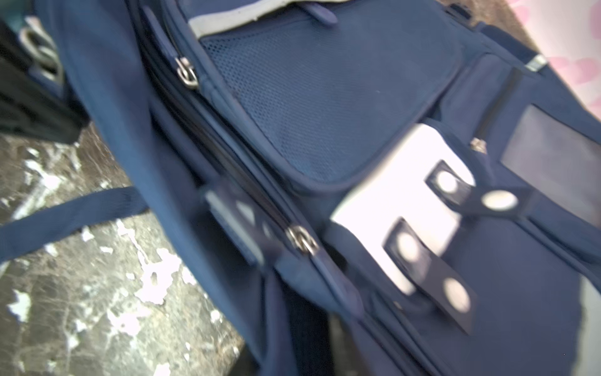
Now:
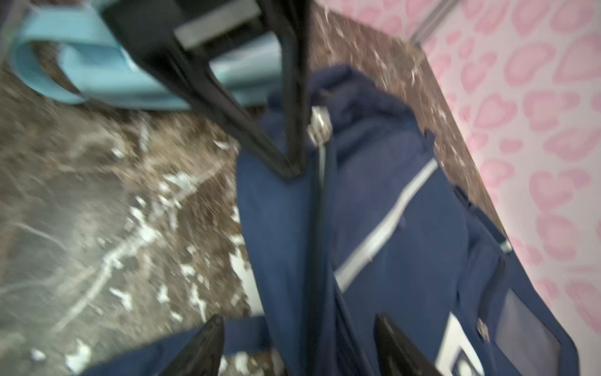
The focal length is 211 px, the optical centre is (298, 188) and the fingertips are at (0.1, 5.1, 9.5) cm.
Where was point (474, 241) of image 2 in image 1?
[470, 56]
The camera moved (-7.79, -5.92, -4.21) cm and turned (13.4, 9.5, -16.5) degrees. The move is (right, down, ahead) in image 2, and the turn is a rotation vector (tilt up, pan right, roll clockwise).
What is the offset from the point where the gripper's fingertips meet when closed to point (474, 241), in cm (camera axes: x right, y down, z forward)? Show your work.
Match in image 1: (470, 56)
Lens distortion: small, but non-square pixels can throw off triangulation
Depth by eye: about 25.7 cm
Right of the camera: about 21.5 cm
Down from the camera: about 6.0 cm
Offset = (right, down, depth) - fingertips = (21.5, 6.0, 25.7) - (0.1, 5.1, 9.5) = (21.4, 0.9, 16.2) cm
Would closing now pinch that exact spot? no
